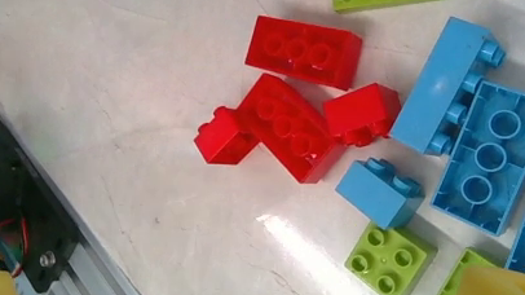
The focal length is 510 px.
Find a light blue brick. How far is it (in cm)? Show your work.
Location: (467, 49)
Edge pixels: (417, 150), (481, 28)
Span in pixels = √((481 − 417)² + (150 − 28)²) = 138 px
True span ≈ 6.3 cm
Distance from the camera = focal length × true span ÷ span in pixels = 510 × 6.3 ÷ 138 = 23.3 cm
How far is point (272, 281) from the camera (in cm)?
31.0
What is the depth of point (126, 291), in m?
0.38
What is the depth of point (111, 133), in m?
0.42
